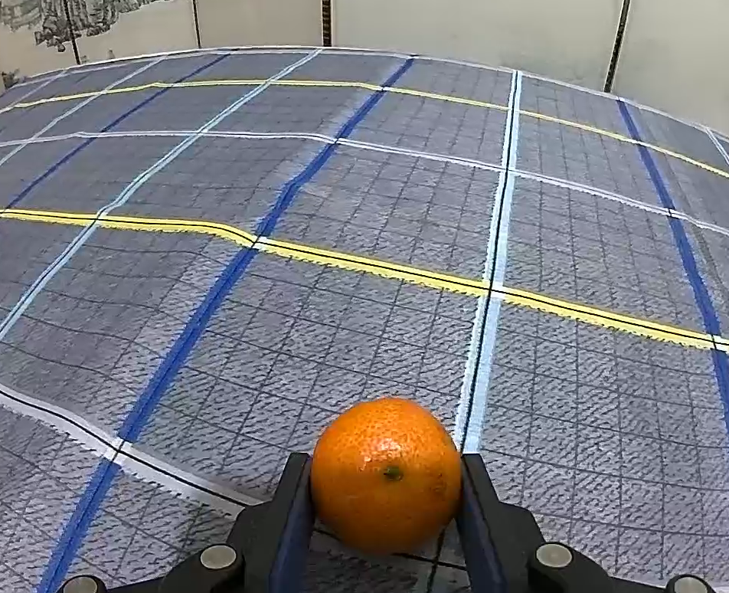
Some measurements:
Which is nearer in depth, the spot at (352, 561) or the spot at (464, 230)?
The nearer to the camera, of the spot at (352, 561) and the spot at (464, 230), is the spot at (352, 561).

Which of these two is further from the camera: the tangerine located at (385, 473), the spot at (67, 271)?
Of the tangerine located at (385, 473) and the spot at (67, 271), the one sitting further away is the spot at (67, 271).

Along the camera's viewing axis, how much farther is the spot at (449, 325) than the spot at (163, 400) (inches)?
The difference in camera distance, the spot at (449, 325) minus the spot at (163, 400), is 0.9 in.

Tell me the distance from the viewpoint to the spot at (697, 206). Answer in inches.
Relative to the camera, the spot at (697, 206) sits at a depth of 9.8 in.

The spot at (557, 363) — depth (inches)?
The z-distance from the camera to the spot at (557, 363) is 6.2 in.

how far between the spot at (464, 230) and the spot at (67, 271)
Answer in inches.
Taking depth into account, the spot at (464, 230) and the spot at (67, 271) are 7.6 in apart.

